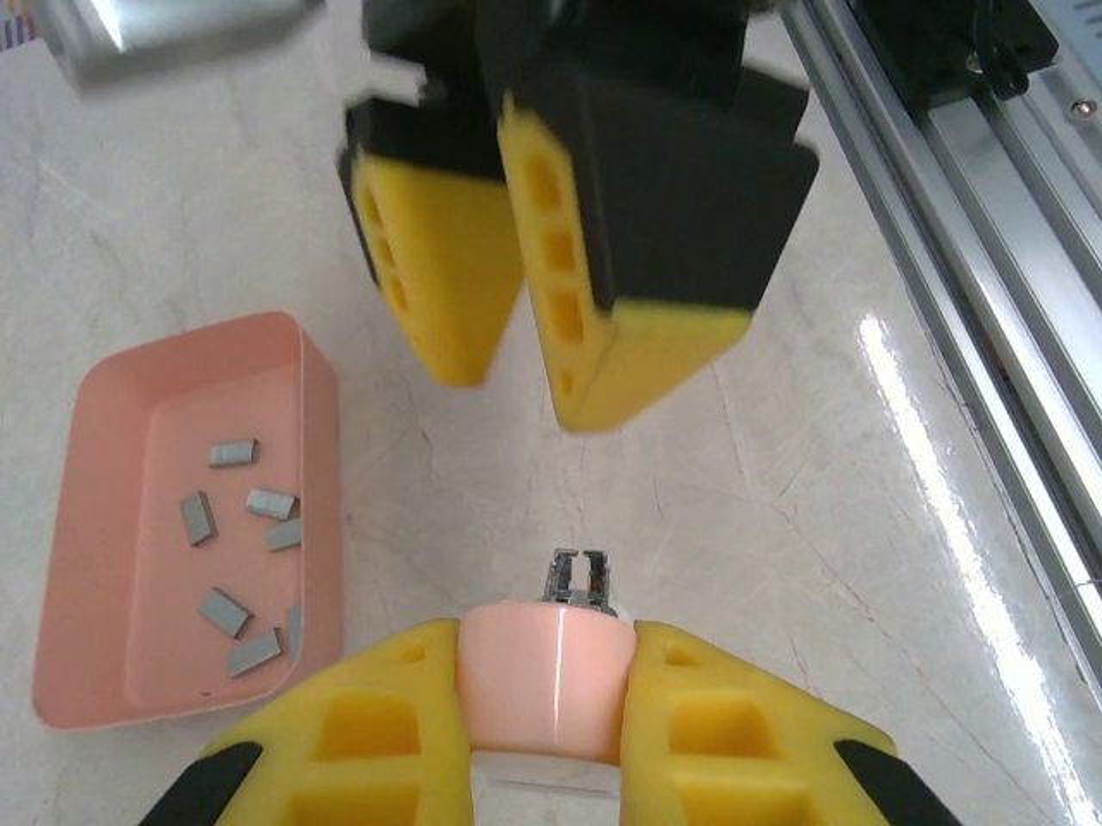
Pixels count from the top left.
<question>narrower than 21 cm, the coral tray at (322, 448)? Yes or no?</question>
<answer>yes</answer>
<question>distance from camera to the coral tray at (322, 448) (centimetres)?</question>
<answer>32.5 cm</answer>
